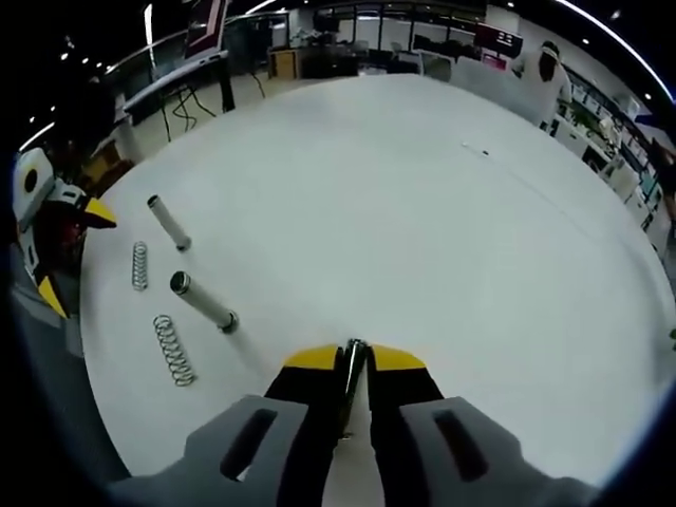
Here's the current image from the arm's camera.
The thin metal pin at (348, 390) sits 0.105 m from the camera.
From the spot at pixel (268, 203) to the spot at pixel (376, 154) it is 0.145 m.
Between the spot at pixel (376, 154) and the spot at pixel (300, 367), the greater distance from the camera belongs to the spot at pixel (376, 154).
